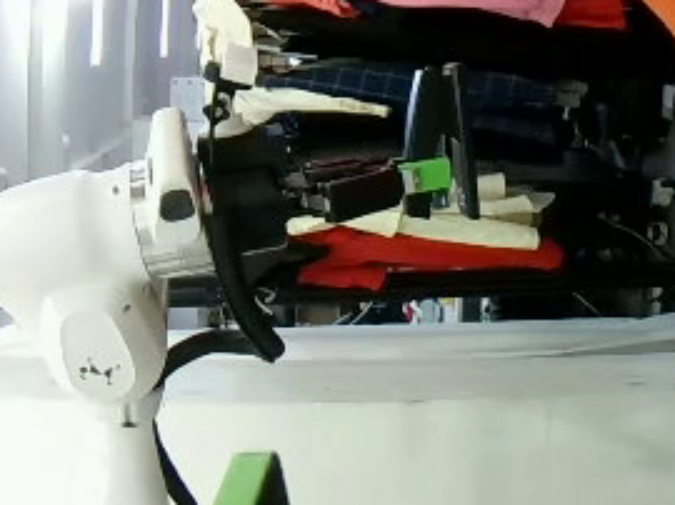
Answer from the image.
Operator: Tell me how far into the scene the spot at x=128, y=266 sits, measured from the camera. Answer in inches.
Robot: Around 25in.
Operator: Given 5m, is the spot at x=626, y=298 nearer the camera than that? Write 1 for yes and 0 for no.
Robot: 1
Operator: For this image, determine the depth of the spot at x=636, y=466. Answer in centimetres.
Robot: 198cm or so.
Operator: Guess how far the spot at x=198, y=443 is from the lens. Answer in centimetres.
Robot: I'd estimate 191cm.
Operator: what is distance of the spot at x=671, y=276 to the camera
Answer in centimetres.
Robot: It's roughly 229cm from the lens.
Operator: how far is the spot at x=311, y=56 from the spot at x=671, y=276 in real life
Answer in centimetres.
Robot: Looks like 113cm.
